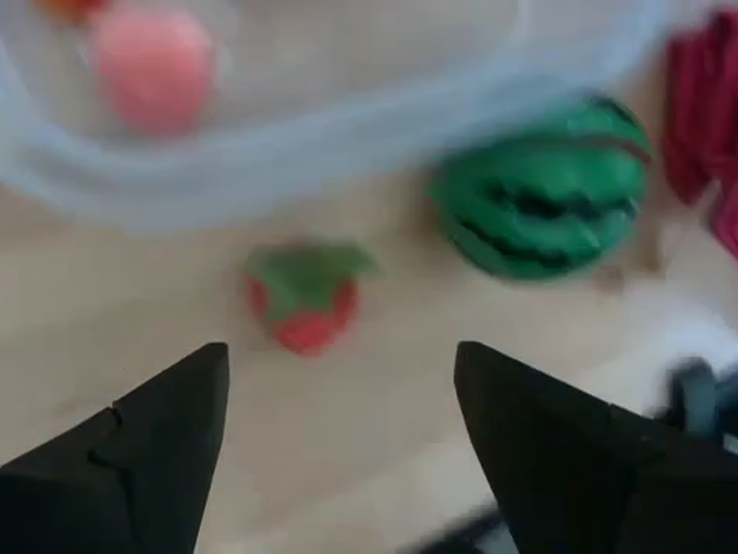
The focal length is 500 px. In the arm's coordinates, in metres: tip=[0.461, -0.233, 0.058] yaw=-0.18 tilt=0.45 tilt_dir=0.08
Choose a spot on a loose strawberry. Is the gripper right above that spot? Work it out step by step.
Loose strawberry: at (305, 297)
Where the gripper would land: (289, 327)
Gap right in the image: about 0.004 m
Gap up in the image: about 0.008 m
Image right, in the arm's axes = (cos(yaw), sin(yaw)) = (cos(-0.18), sin(-0.18)) = (0.984, -0.179)
Image up, in the arm's axes = (-sin(yaw), cos(yaw)) = (0.179, 0.984)
Move = gap right * image right + gap up * image up = 0.004 * (0.984, -0.179) + 0.008 * (0.179, 0.984) = (0.005, 0.007) m
Goal = tip + move = (0.461, -0.233) + (0.005, 0.007) = (0.466, -0.226) m
Distance to move = sqrt(0.005^2 + 0.007^2) = 0.009 m
Lined up (within 0.02 m)? 0.009 < 0.02, so yes
